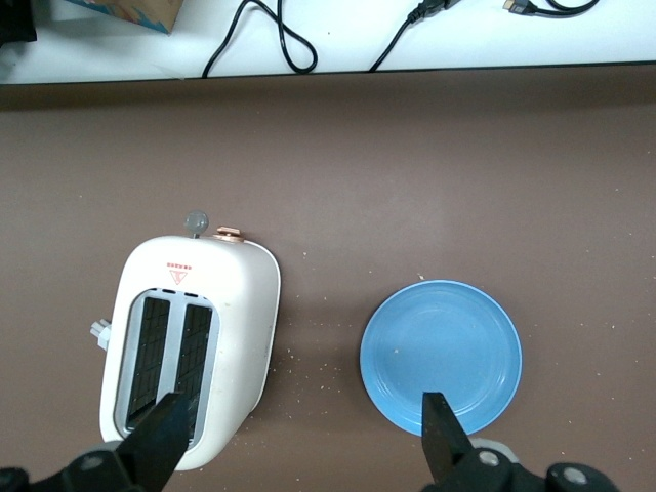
Point (191, 239) is at a depth of 37.9 cm.
The 3D distance between point (191, 239) and point (380, 423) comes to 33.9 cm.
Point (302, 472) and point (505, 96) are 56.0 cm apart.
Going straight from point (542, 282) to point (522, 97) covers 24.1 cm.
